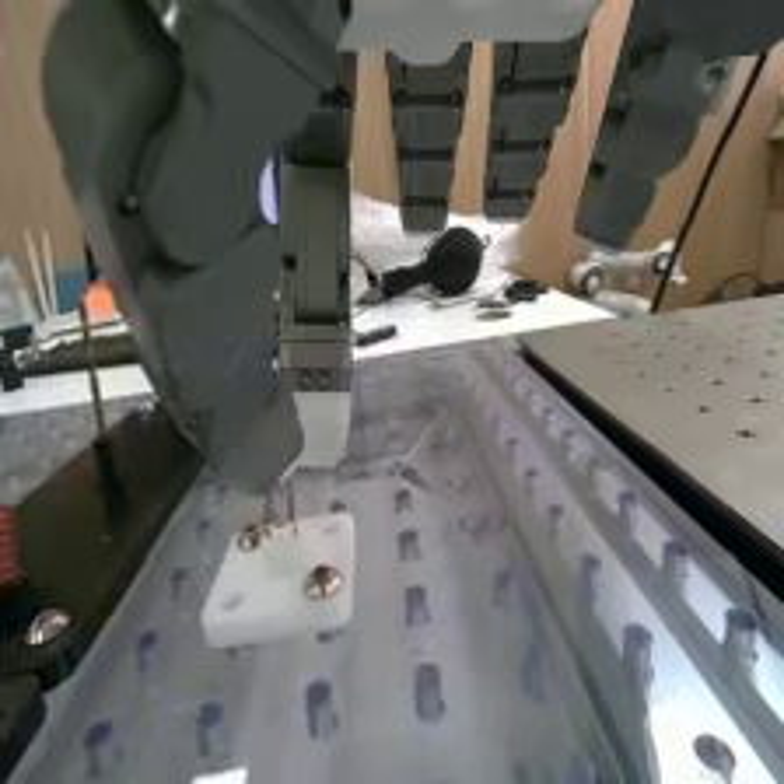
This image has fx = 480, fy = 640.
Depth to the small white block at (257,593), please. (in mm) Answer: 132 millimeters
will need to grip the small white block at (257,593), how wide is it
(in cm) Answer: 4.0 centimeters
